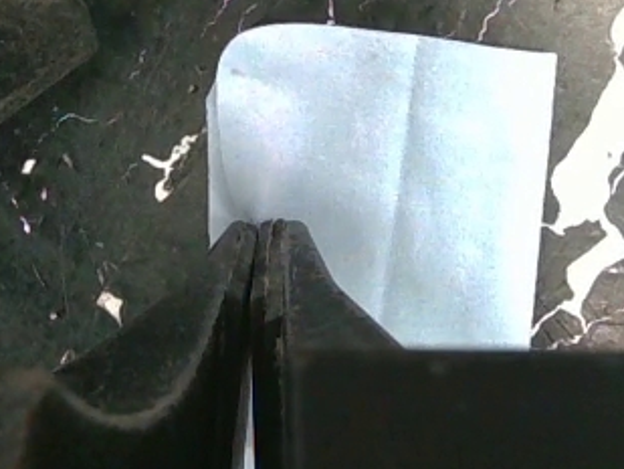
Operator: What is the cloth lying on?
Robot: The cloth is lying on a dark surface with white, marble-like veins.
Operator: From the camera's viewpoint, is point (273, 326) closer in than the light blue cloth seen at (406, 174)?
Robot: yes
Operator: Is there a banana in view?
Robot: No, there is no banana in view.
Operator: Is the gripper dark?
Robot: Yes, it's dark.
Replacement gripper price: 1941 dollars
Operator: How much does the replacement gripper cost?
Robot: 1941 dollars
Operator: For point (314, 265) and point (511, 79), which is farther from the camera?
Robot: The more distant is point (511, 79).
